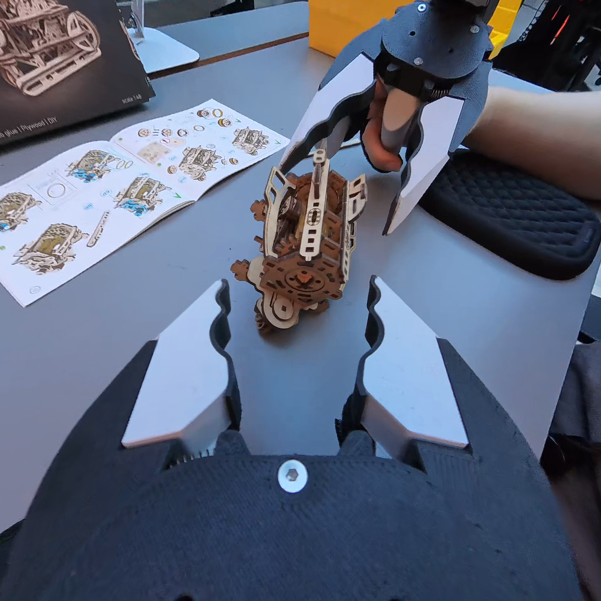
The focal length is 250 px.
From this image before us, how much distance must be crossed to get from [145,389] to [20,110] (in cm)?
35.8

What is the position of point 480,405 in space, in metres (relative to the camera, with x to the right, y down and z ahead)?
(0.048, 0.028, 0.067)

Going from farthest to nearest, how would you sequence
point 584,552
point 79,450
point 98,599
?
point 584,552
point 79,450
point 98,599

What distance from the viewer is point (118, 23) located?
266 millimetres

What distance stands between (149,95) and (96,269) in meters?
0.254

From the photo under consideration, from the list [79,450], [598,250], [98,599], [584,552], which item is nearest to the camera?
[98,599]

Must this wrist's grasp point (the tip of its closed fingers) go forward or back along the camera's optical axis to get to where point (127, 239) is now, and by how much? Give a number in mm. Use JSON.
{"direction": "forward", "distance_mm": 61}

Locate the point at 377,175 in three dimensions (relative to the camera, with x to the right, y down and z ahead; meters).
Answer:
(0.089, -0.145, 0.293)

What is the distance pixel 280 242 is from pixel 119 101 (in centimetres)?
31.5

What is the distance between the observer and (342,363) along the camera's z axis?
178 millimetres

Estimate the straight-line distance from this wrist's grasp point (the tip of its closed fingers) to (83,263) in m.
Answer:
0.180

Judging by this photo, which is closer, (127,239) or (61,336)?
(61,336)

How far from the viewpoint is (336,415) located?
0.528 ft

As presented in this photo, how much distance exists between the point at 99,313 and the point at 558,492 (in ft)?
1.127

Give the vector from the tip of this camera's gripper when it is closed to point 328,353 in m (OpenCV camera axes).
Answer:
(0.020, 0.053, 0.028)

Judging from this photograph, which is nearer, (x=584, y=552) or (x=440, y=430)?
(x=440, y=430)

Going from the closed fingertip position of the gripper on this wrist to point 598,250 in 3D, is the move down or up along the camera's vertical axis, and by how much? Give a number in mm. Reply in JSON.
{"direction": "up", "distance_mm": 36}

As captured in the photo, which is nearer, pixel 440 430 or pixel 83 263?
pixel 440 430

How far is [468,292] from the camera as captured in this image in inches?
8.61

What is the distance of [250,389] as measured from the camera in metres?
0.165

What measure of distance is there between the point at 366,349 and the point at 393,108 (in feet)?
0.647

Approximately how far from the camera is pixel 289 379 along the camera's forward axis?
6.69 inches

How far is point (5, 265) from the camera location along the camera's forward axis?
193mm

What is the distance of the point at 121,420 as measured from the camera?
6.4 cm

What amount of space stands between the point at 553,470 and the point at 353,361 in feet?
0.522

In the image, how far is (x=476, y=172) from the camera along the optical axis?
0.915ft

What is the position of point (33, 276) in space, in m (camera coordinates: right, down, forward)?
(-0.202, -0.018, 0.191)
